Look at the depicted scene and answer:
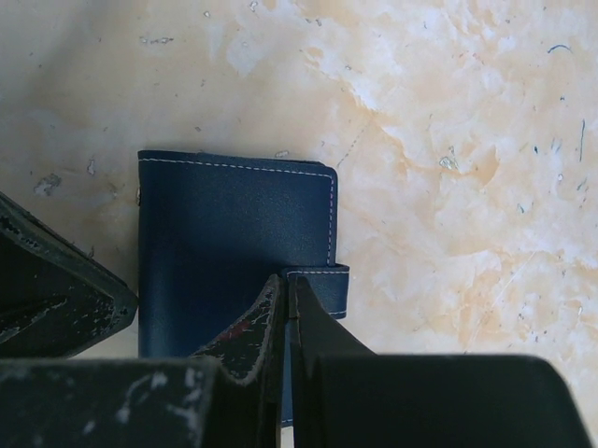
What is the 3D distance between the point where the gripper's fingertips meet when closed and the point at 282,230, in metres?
0.020

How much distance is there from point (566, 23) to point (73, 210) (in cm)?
26.8

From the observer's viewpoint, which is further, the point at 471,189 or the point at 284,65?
the point at 471,189

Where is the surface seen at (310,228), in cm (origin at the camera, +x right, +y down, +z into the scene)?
(0.5, 0.2, 16.0)

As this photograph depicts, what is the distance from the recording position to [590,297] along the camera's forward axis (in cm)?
24.9

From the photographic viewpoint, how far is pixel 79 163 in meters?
0.141

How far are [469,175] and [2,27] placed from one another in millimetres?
202

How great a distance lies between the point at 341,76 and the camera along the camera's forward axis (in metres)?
0.176

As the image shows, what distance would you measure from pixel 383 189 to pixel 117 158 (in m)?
0.113

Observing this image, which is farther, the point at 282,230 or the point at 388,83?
the point at 388,83

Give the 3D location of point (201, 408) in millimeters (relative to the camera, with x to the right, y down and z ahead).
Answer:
(-8, 15, 33)

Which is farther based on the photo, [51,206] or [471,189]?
[471,189]

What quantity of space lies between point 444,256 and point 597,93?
0.146 m

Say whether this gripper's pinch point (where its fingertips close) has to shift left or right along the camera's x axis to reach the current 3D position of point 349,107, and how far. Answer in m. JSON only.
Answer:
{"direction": "right", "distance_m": 0.025}

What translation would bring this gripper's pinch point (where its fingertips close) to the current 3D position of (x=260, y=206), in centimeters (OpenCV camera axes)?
(-1.1, -2.8, 0.2)

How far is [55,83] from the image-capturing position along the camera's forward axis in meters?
0.136

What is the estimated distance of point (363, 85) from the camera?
180 millimetres

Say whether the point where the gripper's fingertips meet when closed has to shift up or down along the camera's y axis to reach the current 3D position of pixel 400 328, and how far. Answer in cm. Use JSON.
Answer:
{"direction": "down", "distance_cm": 2.9}

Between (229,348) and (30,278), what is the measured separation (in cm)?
5.2

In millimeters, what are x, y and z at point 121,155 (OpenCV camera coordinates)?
(-64, -25, 145)

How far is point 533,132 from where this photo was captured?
221mm

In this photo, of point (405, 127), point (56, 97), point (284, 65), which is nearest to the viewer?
point (56, 97)

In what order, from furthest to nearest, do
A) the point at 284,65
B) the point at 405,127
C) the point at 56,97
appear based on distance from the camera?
the point at 405,127 → the point at 284,65 → the point at 56,97

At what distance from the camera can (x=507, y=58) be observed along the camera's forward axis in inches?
8.29

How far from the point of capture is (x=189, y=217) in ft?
0.469

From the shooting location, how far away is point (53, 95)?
0.136m

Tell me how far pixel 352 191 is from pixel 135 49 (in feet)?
0.337
